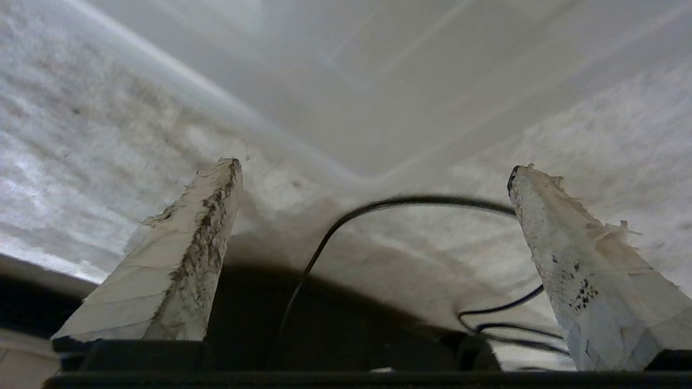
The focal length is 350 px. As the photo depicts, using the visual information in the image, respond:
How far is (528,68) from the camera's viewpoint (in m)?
0.174

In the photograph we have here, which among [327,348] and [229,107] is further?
[327,348]

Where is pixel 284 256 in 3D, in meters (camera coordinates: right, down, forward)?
(-0.078, 0.075, 0.430)

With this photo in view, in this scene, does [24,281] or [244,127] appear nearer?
[244,127]

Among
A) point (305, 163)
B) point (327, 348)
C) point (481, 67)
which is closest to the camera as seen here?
point (481, 67)

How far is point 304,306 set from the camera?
45.7 centimetres

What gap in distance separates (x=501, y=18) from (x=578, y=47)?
0.040 meters

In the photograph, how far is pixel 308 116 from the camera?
22.9 cm

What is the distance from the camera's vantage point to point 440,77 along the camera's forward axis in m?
0.187

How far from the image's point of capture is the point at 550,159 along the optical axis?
223 millimetres

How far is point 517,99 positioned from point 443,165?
0.070 m

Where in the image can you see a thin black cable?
(337,226)

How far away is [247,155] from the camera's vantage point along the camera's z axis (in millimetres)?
278

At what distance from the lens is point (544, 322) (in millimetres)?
443

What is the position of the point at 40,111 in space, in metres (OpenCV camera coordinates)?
(-0.240, -0.066, 0.270)

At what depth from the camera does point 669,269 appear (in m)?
0.304

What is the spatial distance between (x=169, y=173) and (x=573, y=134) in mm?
318

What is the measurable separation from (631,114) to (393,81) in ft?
0.424
